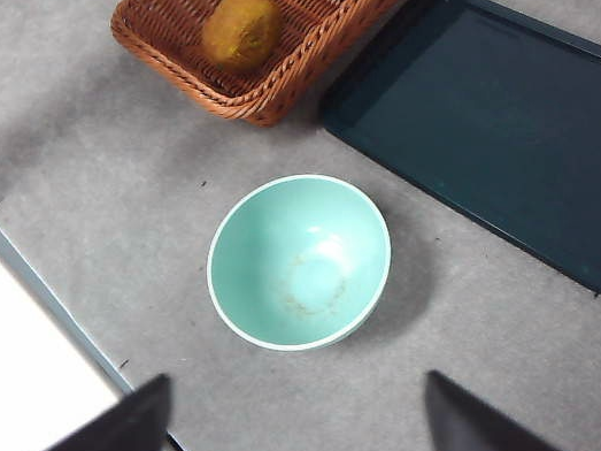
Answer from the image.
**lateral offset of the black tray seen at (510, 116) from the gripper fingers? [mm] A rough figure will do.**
right: 156

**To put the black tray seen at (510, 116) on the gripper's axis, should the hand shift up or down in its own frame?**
up

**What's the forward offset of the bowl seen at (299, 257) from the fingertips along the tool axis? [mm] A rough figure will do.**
255

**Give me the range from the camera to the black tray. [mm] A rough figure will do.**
379

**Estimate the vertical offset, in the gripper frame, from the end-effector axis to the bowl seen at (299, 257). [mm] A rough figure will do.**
down: 62

